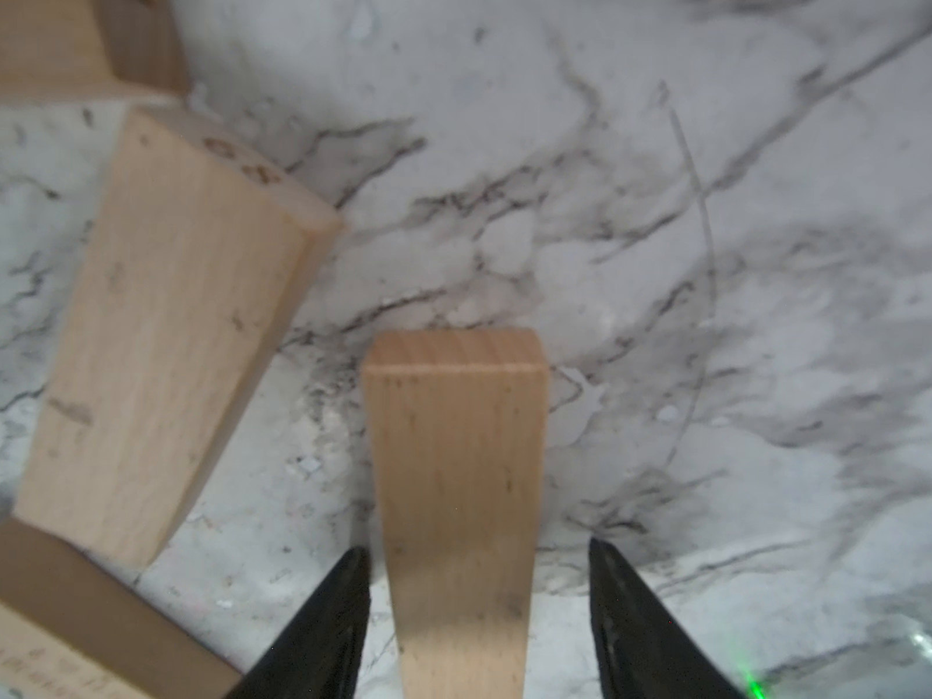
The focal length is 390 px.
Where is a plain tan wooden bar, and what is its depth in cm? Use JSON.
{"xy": [467, 622], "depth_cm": 8.2}
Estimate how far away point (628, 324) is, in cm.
7.2
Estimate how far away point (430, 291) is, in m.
0.068
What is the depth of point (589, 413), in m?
0.079
